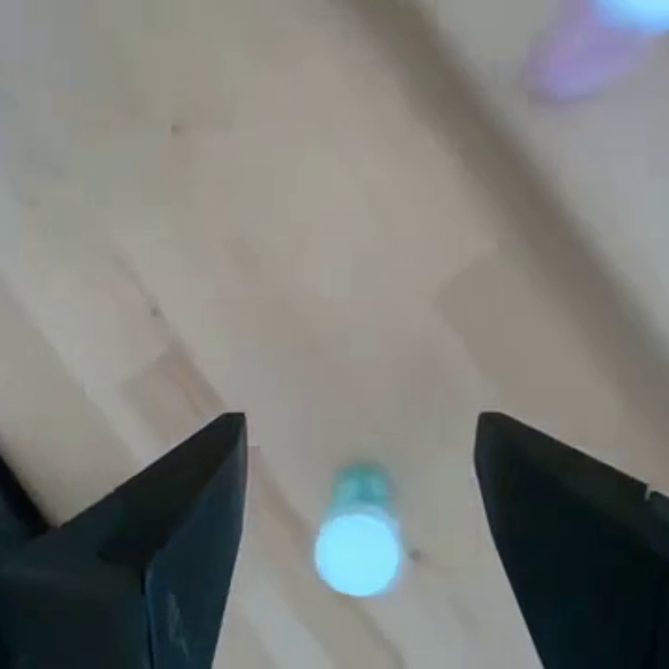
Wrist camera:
1. width check, the white cap at pixel [359, 539] vs 14 mm: is it wider
Format: JSON
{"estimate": true}
2. Work out how far the white cap at pixel [359, 539] is from the camera's viewpoint. Use millimeters. Format: JSON
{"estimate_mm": 188}
3. Tell me the distance from the camera to the bottle at pixel [603, 34]. Use millimeters. Format: JSON
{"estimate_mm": 171}
